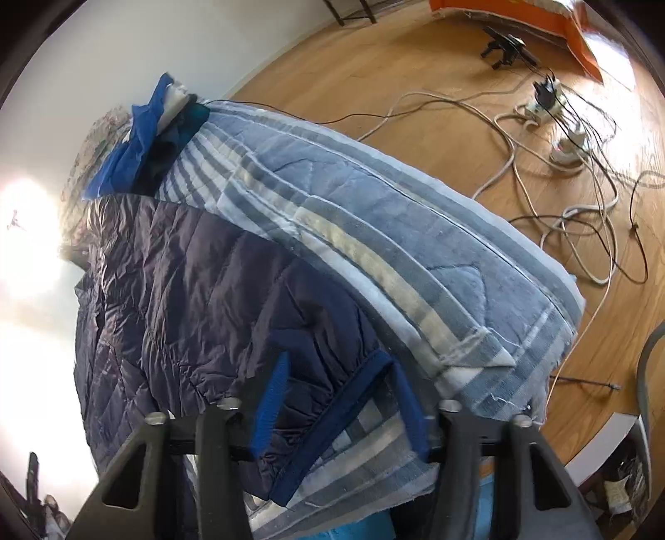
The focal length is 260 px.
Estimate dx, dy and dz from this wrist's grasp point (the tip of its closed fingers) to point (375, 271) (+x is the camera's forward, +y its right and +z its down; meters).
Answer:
(0.013, 0.021, -0.044)

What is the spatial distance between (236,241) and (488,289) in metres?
0.162

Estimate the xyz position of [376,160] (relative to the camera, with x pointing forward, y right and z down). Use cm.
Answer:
(17.8, 3.2, -9.6)

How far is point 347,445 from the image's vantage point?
12.0cm

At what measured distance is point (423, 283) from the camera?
0.423ft

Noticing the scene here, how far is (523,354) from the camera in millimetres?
97

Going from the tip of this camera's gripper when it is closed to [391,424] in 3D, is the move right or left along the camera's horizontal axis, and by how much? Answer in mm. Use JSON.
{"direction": "right", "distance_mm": 28}

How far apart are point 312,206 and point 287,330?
91 millimetres

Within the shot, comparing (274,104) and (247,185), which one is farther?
(274,104)

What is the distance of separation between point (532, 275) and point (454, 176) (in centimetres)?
43.5

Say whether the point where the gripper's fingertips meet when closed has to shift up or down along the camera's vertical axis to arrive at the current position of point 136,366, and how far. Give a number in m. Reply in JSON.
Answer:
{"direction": "down", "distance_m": 0.054}

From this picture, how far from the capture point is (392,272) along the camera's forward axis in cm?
13.8

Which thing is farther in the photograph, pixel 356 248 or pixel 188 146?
pixel 188 146

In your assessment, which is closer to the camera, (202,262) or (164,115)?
(202,262)

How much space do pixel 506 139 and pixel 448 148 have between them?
153mm

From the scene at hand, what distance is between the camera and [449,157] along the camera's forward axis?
0.471 metres

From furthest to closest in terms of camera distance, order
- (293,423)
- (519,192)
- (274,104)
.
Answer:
(274,104), (519,192), (293,423)

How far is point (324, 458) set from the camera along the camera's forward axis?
0.120 meters

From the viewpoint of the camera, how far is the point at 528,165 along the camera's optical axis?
385mm

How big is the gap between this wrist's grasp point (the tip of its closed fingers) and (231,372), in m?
0.072

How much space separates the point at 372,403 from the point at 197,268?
160 mm

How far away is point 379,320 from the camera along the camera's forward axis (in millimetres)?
133

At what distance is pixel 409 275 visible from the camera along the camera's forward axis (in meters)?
0.133

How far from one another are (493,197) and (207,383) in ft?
1.749

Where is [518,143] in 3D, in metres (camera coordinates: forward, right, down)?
(0.403, 0.417, -0.324)

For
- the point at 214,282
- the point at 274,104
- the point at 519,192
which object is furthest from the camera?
the point at 274,104

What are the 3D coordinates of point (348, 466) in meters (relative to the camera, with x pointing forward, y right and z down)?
(0.115, 0.007, 0.099)
